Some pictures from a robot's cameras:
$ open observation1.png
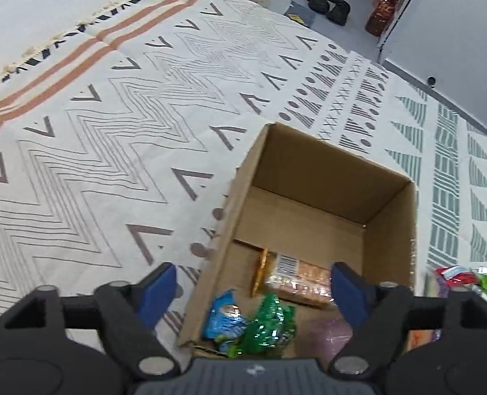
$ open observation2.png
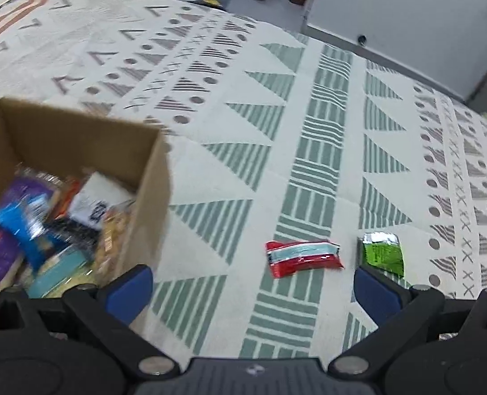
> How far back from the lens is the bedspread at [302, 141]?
I'd estimate 38.7 cm.
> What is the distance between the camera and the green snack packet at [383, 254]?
29.1 cm or so.
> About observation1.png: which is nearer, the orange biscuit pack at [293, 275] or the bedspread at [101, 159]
Looks like the orange biscuit pack.
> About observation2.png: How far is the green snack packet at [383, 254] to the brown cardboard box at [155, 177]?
Approximately 21.7 cm.
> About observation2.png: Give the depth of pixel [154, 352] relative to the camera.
6.5 cm, roughly.
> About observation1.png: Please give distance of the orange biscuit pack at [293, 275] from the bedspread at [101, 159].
My estimate is 23.5 cm.
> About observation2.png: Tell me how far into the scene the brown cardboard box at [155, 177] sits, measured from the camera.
Estimated at 20.7 cm.
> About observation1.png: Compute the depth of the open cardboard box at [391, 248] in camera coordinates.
28.8 cm or so.
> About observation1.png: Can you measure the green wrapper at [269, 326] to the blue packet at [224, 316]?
About 3.7 cm.
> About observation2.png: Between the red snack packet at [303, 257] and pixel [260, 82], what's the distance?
The distance is about 26.5 cm.
